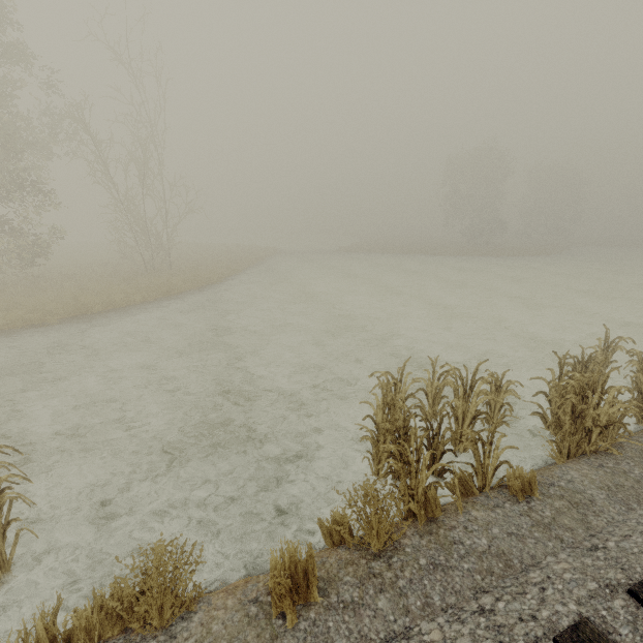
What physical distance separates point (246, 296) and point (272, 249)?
23.2m

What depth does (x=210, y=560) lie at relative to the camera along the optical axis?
4.25 meters

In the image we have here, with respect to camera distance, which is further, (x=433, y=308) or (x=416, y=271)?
(x=416, y=271)

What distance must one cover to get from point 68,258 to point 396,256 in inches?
1234

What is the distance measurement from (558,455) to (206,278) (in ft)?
67.6

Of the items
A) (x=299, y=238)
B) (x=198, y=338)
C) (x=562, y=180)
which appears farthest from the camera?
(x=299, y=238)

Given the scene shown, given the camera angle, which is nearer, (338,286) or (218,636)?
(218,636)

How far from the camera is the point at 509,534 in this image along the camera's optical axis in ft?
12.1

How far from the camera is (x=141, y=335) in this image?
12188 millimetres

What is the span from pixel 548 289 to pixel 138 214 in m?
26.6

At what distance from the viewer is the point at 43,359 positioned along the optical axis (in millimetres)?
10185

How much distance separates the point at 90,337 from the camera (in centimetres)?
1192

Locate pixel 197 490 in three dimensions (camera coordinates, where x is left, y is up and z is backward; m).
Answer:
(1.99, -2.73, -5.35)

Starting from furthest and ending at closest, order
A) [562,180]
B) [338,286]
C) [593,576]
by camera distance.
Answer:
[562,180]
[338,286]
[593,576]

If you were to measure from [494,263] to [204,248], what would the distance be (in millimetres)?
31693

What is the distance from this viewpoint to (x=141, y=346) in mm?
11171

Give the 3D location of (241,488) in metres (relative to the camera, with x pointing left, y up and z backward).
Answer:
(1.30, -2.72, -5.38)

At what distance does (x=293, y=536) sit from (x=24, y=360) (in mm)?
10393

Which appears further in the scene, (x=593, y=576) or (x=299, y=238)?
(x=299, y=238)

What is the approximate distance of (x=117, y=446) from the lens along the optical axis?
6.40m

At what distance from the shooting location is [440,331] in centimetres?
1294

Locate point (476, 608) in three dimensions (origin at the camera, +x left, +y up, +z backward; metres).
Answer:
(-1.39, -2.58, -2.93)

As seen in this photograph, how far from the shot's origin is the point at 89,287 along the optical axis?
1718 centimetres
